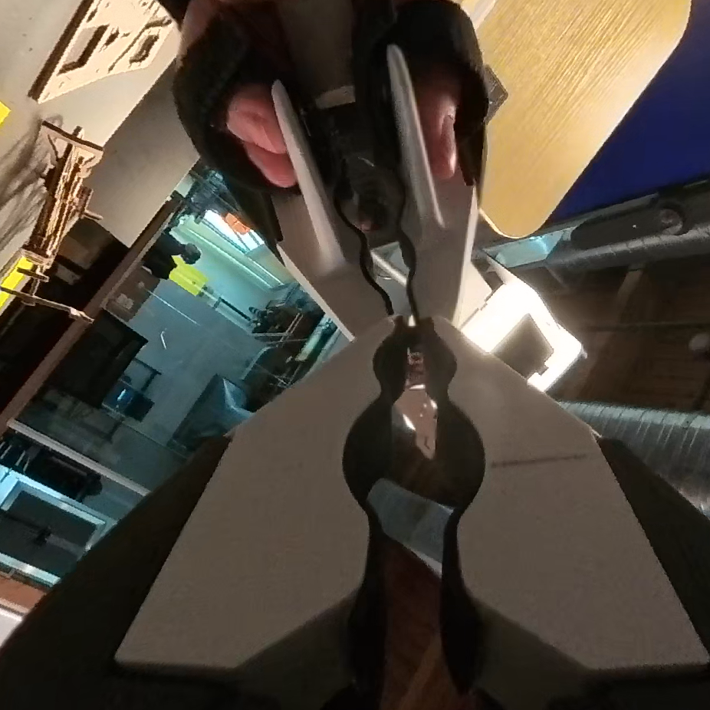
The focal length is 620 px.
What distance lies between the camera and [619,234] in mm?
2088

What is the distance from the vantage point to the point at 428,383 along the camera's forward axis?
0.413 ft

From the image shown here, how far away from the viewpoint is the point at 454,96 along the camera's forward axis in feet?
0.600

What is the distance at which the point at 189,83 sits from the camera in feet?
0.581

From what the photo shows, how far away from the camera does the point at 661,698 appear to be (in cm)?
5.7

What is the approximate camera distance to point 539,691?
64mm

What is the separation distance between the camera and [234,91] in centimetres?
17.5
